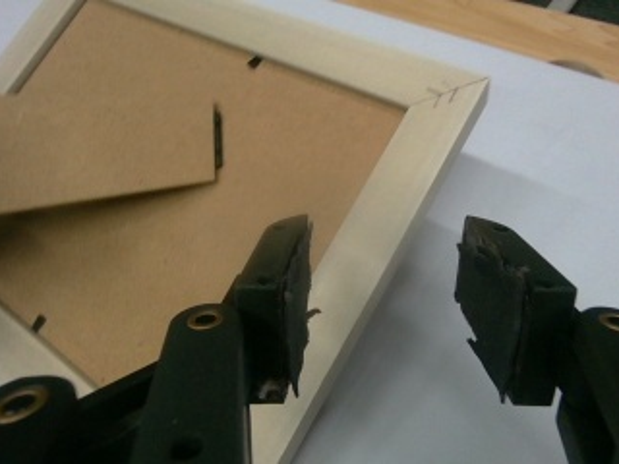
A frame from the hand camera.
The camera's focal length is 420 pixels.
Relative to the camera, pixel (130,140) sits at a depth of 179 mm.
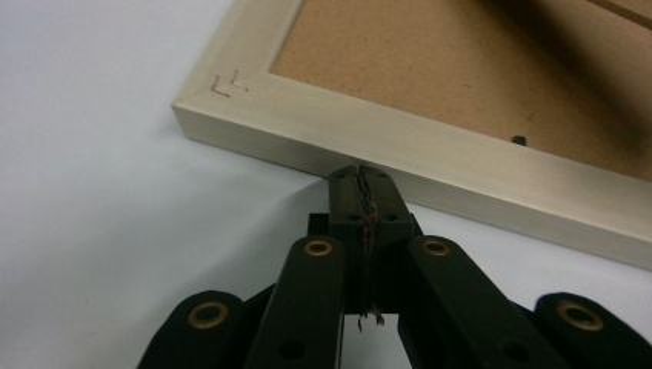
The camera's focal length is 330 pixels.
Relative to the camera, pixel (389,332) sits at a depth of 91 mm.
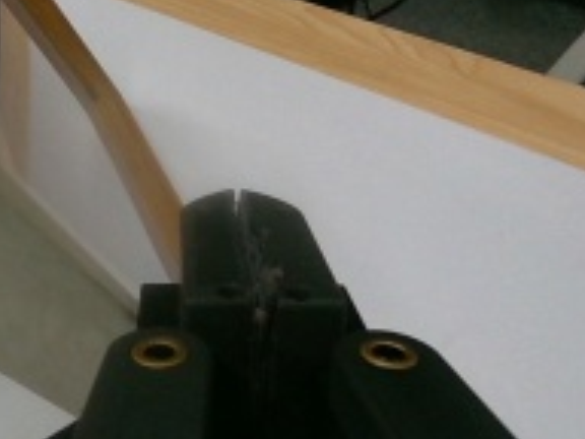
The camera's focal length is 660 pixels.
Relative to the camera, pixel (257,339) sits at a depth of 78 mm.
